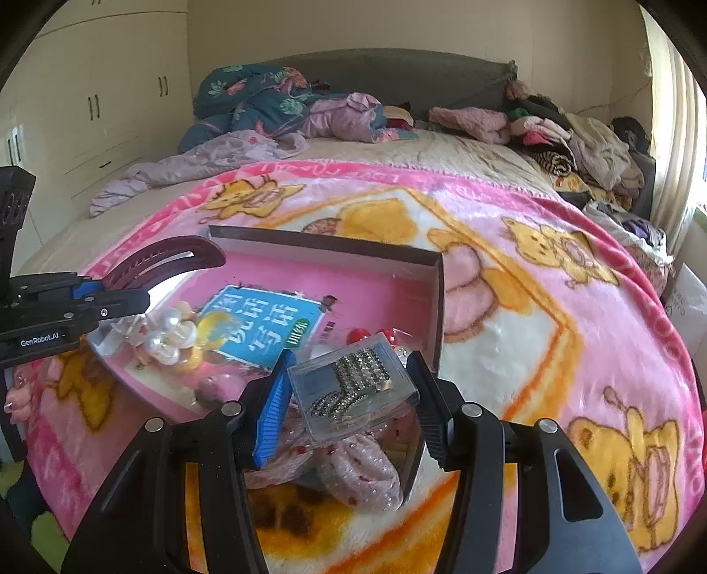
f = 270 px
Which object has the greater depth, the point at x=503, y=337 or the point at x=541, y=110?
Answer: Farther: the point at x=541, y=110
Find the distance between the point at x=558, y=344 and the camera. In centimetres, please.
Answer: Roughly 20.5 cm.
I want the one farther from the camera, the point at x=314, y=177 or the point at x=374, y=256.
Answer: I'd go with the point at x=314, y=177.
